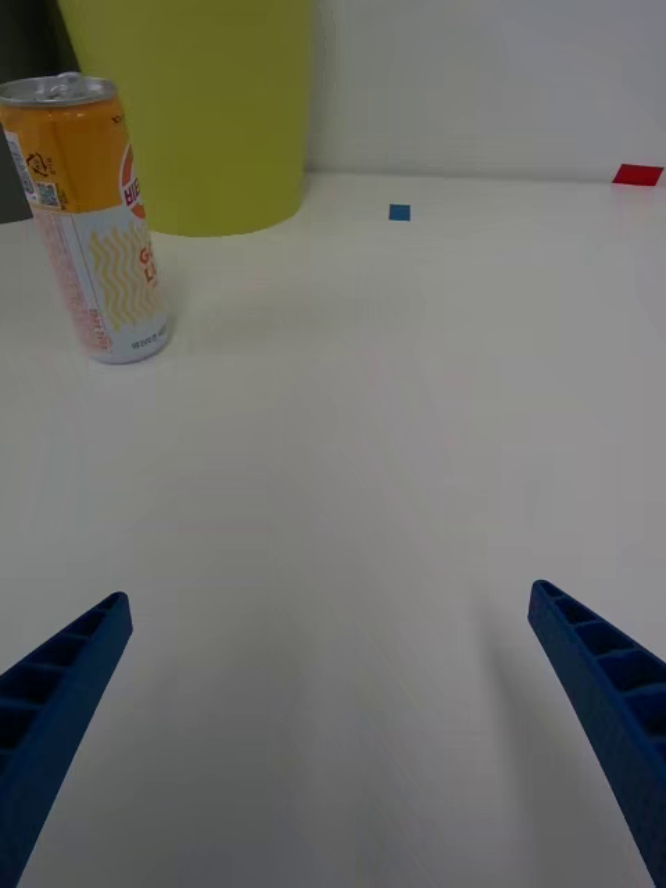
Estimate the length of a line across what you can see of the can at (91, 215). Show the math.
Real size ≈ 5.1 cm
Opposite edges: (40, 232), (140, 200)
Size in pixels = √((140 − 40)² + (232 − 200)²) = 105 px
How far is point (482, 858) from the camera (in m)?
0.150
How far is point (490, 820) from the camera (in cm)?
15.6
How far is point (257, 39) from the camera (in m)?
0.361
